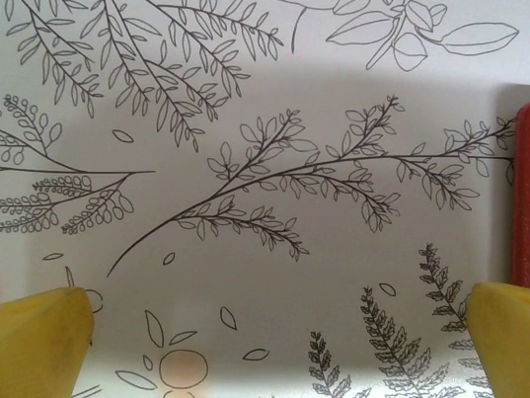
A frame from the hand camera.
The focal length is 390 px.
The white floral-printed table covering near column 238, row 130 is positioned to the gripper's left.
The approach-axis offset between the TCP and the white floral-printed table covering near column 238, row 130 is 2.4 centimetres.
In the wrist camera image, the vertical offset of the white floral-printed table covering near column 238, row 130 from the gripper's pointing line is 3.5 centimetres up.
